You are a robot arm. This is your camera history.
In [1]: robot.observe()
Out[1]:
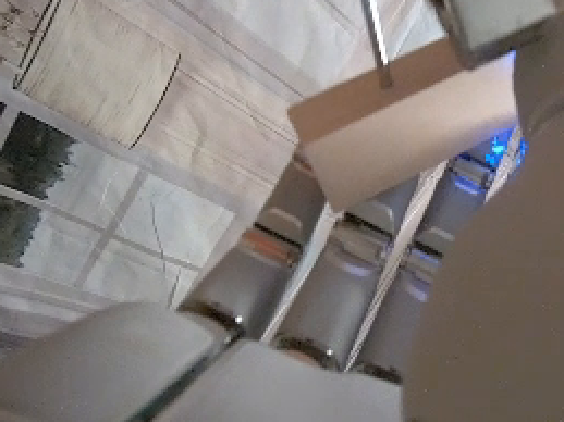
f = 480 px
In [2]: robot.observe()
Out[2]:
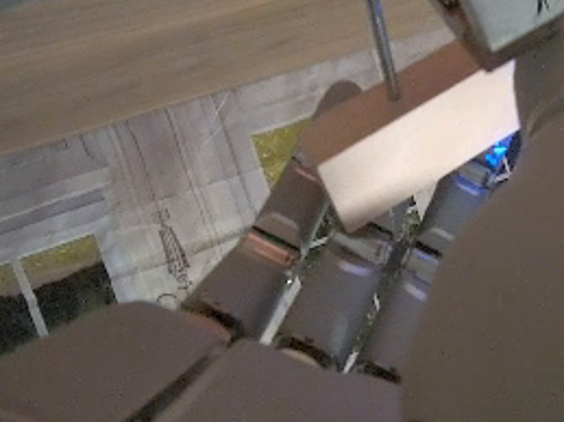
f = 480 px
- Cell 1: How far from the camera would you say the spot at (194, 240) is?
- ~26.8 in
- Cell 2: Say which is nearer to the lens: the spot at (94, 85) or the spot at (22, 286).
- The spot at (94, 85)
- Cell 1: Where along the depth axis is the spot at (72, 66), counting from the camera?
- ~22.6 in
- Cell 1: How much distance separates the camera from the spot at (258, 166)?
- ~25.6 in
